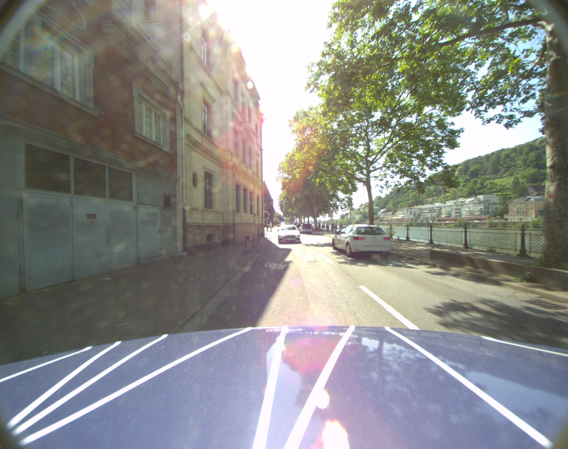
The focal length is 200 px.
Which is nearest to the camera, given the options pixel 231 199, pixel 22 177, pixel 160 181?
pixel 22 177

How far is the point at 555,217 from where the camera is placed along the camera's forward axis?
530 centimetres

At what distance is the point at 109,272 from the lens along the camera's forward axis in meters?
6.12

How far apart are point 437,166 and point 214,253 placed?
63.6ft

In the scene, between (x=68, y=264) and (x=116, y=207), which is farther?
(x=116, y=207)

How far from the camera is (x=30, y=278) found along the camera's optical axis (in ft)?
14.5

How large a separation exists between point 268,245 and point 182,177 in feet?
28.1

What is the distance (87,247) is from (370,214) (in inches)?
699

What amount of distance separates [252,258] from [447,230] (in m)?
11.5

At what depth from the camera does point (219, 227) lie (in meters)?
12.4

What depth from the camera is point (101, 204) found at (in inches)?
233

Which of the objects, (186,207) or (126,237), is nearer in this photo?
(126,237)

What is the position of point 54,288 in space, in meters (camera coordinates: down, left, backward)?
(1.49, 5.56, -4.80)

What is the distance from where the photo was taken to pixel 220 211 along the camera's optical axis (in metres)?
12.9

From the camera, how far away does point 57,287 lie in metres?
4.87

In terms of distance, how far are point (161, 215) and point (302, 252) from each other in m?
6.88

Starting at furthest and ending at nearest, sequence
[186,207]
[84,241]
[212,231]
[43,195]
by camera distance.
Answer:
1. [212,231]
2. [186,207]
3. [84,241]
4. [43,195]

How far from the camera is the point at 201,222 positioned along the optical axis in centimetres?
1060

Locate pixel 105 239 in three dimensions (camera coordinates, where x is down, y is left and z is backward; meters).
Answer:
(0.38, 5.41, -6.01)

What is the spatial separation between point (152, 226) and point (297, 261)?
5890 millimetres

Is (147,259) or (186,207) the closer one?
(147,259)

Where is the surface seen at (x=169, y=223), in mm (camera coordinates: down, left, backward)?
(-161, 5027, -8686)

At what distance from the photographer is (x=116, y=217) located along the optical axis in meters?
6.38
